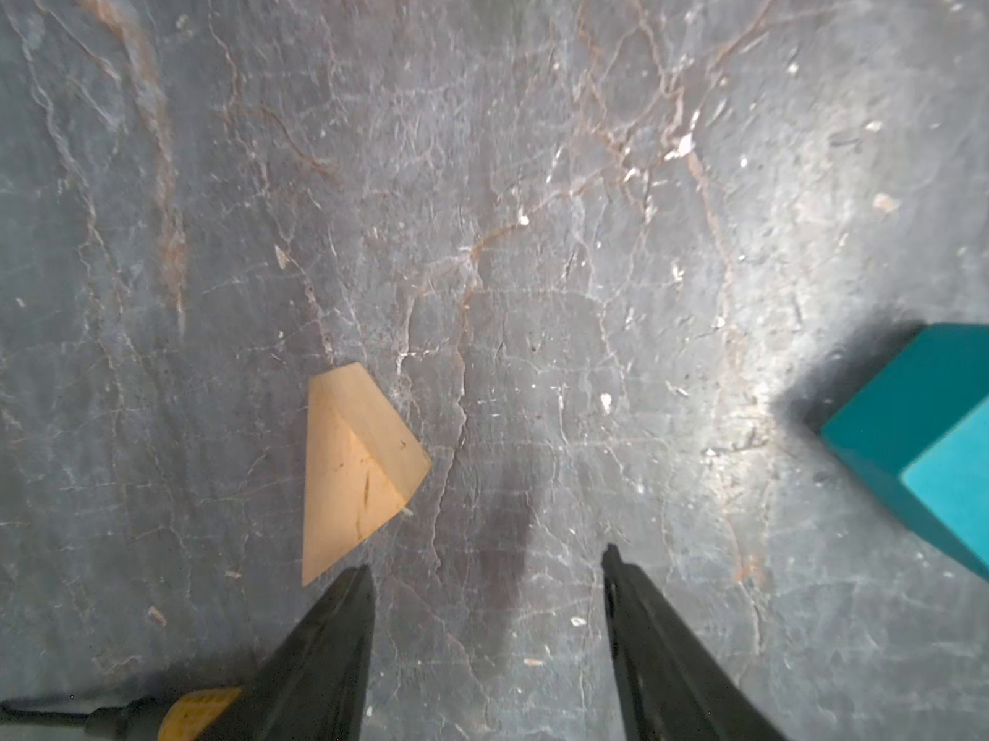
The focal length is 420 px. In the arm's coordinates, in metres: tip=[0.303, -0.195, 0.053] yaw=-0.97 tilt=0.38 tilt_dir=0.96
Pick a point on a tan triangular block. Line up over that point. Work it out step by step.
Tan triangular block: pixel (356, 412)
Going straight down, the gripper lands at: (501, 506)
Error right in the image ~ -0.047 m
Error up in the image ~ 0.030 m
Image right, in the arm's axes = (cos(yaw), sin(yaw)) = (cos(-0.97), sin(-0.97)) = (0.565, -0.825)
Image up, in the arm's axes = (-sin(yaw), cos(yaw)) = (0.825, 0.565)
Move = error right * image right + error up * image up = -0.047 * (0.565, -0.825) + 0.030 * (0.825, 0.565) = (-0.002, 0.056) m
New position = tip + move = (0.303, -0.195) + (-0.002, 0.056) = (0.301, -0.139) m
Length of the move = sqrt((-0.002)**2 + 0.056**2) = 0.056 m
Already lined up (within 0.02 m)? 0.056 >= 0.02, so no
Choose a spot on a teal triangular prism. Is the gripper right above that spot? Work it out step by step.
Teal triangular prism: pixel (941, 433)
Going straight down, the gripper lands at: (501, 506)
Error right in the image ~ 0.103 m
Error up in the image ~ 0.035 m
Image right, in the arm's axes = (cos(yaw), sin(yaw)) = (cos(-0.97), sin(-0.97)) = (0.565, -0.825)
Image up, in the arm's axes = (-sin(yaw), cos(yaw)) = (0.825, 0.565)
Move = error right * image right + error up * image up = 0.103 * (0.565, -0.825) + 0.035 * (0.825, 0.565) = (0.087, -0.065) m
New position = tip + move = (0.303, -0.195) + (0.087, -0.065) = (0.390, -0.260) m
Length of the move = sqrt(0.087**2 + (-0.065)**2) = 0.109 m
Lined up (within 0.02 m)? 0.109 >= 0.02, so no
